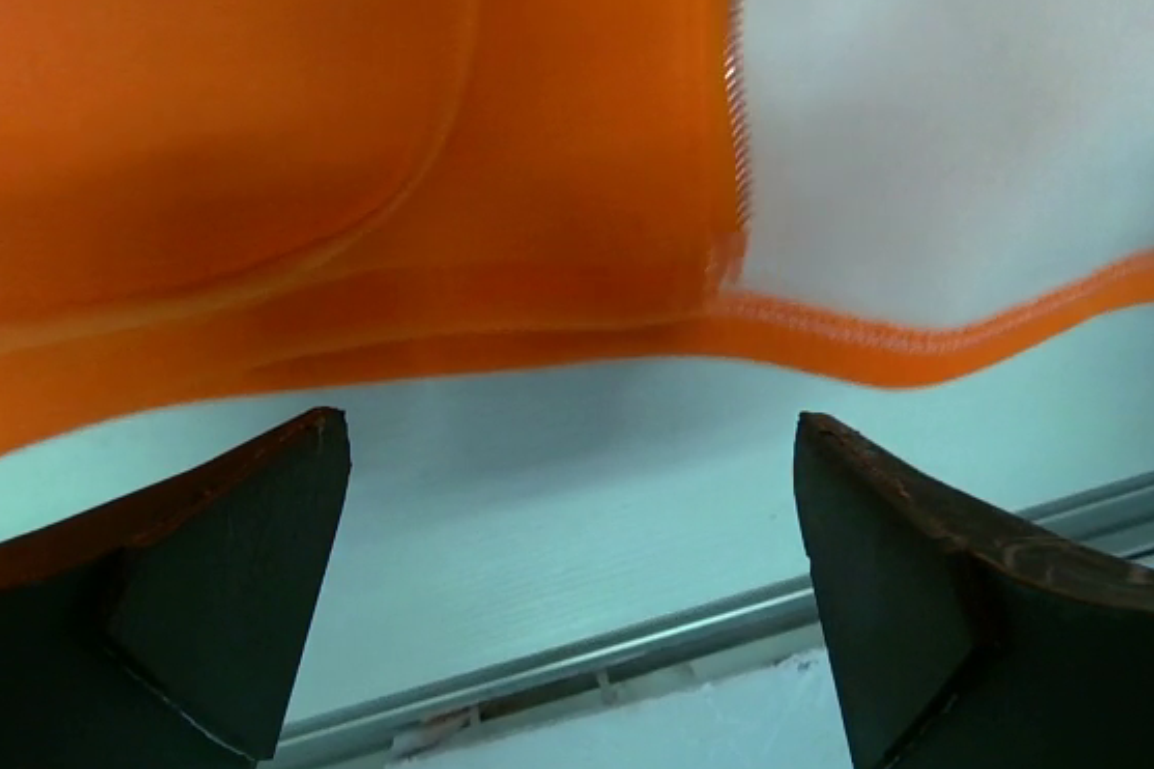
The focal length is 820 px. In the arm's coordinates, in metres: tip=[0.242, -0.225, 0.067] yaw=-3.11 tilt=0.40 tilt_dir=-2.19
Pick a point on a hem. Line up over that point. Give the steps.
Hem: at (570, 343)
Where the gripper would land: (525, 309)
Error right in the image ≈ 0.011 m
Error up in the image ≈ -0.013 m
Image right, in the arm's axes = (cos(yaw), sin(yaw)) = (cos(-3.11), sin(-3.11)) = (-1.000, -0.032)
Image up, in the arm's axes = (-sin(yaw), cos(yaw)) = (0.032, -1.000)
Move = error right · image right + error up · image up = 0.011 · (-1.000, -0.032) + (-0.013) · (0.032, -1.000) = (-0.011, 0.013) m
Goal = tip + move = (0.242, -0.225) + (-0.011, 0.013) = (0.231, -0.212) m
Distance to move = √((-0.011)² + 0.013²) = 0.017 m
Already lined up (within 0.02 m)? 0.017 < 0.02, so yes
